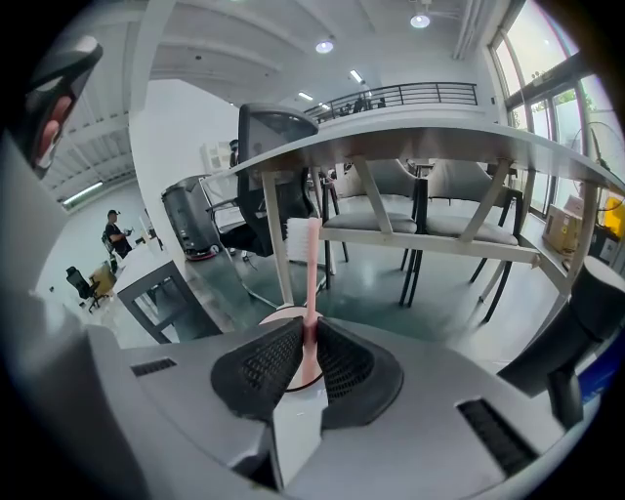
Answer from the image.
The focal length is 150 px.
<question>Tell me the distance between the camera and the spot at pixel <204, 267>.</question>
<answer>1.458 m</answer>
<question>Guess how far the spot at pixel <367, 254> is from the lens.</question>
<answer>1.234 m</answer>
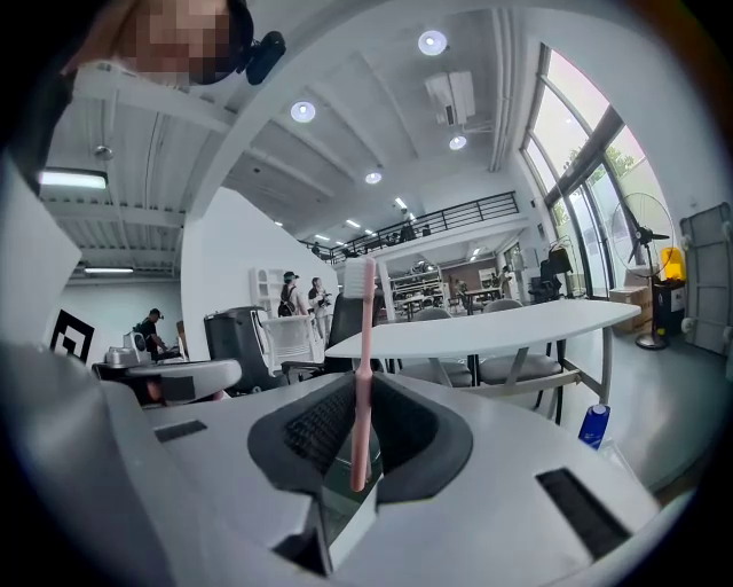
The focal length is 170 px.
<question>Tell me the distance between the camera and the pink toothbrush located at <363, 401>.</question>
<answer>0.097 m</answer>
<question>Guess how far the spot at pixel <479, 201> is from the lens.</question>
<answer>4.508 m</answer>
